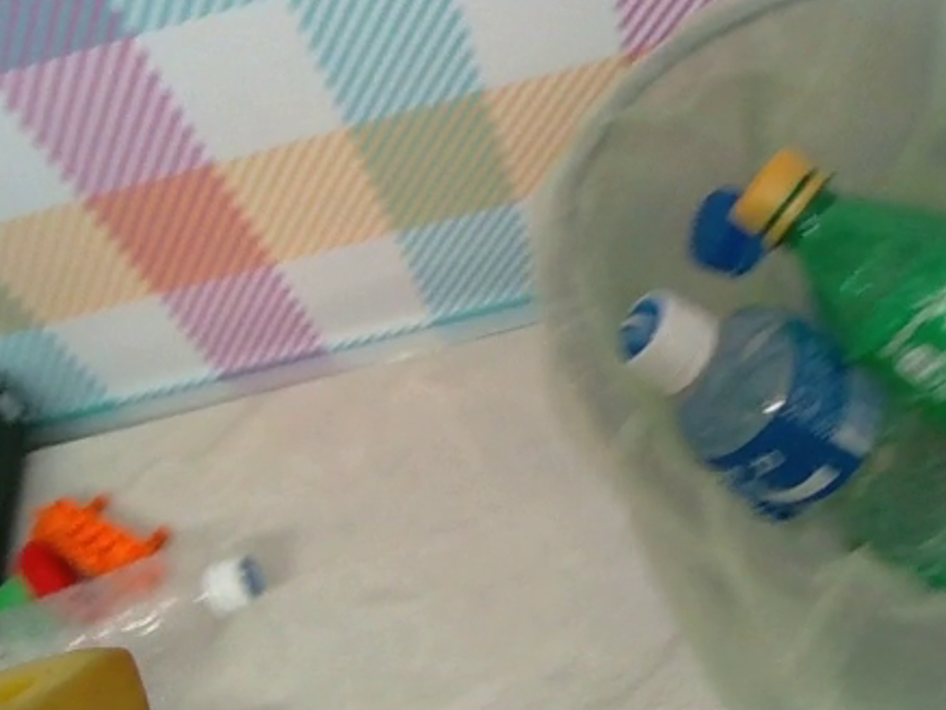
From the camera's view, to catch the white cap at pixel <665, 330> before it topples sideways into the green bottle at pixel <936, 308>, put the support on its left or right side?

right

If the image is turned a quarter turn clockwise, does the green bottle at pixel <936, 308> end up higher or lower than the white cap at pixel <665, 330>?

lower

